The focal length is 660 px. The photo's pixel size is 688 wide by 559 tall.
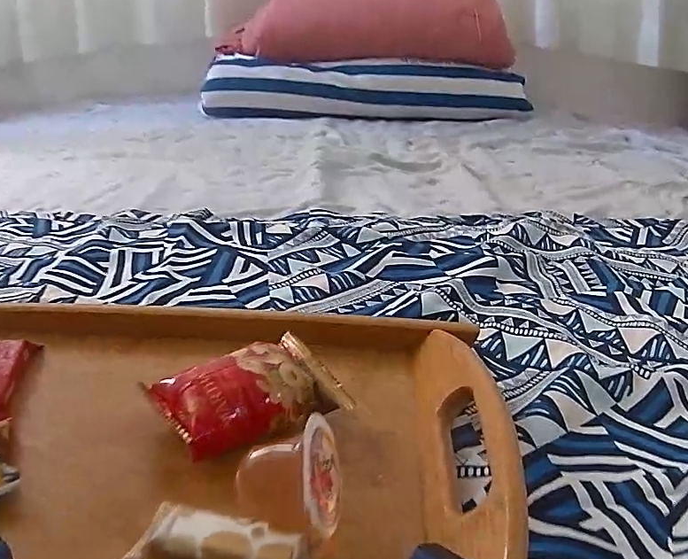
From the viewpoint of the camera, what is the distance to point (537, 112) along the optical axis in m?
1.389

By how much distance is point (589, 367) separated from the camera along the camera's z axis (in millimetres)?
378

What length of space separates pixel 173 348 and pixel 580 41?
4.932 feet

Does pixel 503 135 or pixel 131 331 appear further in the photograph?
pixel 503 135

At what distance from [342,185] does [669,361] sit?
17.73 inches

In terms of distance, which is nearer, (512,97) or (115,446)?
(115,446)

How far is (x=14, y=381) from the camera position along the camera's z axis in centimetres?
32.8

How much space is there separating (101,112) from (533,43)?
104.9 cm

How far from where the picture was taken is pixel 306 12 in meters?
1.268

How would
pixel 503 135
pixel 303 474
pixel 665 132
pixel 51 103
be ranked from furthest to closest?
1. pixel 51 103
2. pixel 665 132
3. pixel 503 135
4. pixel 303 474

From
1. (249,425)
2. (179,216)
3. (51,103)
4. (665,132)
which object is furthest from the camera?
(51,103)

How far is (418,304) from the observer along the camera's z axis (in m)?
0.459

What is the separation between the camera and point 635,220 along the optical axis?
0.699 meters

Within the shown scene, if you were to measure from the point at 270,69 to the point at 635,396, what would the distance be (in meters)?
1.048

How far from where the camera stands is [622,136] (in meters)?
1.195

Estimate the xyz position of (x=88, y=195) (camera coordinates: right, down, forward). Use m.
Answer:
(-0.301, -0.108, 0.748)

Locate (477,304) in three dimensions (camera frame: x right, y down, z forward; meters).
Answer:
(0.098, 0.016, 0.476)

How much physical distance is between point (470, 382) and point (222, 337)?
15.7 cm

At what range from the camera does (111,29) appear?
1544 mm

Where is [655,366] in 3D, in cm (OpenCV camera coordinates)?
(21.0, 4.9, 40.4)

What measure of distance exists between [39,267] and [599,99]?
1483 millimetres

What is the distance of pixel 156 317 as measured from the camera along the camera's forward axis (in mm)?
394

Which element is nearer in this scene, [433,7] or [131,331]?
[131,331]
